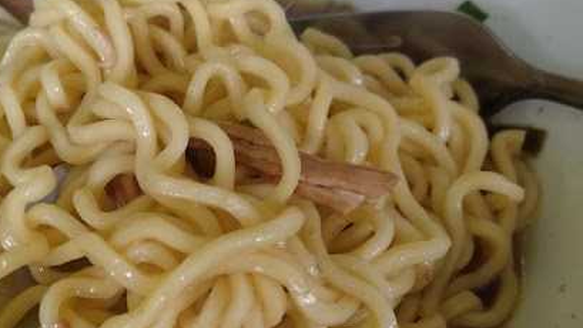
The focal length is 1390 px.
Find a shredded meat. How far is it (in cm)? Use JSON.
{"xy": [314, 170], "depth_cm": 31.2}
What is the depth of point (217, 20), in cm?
34.3
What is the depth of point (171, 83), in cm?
33.3
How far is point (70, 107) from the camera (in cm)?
32.9
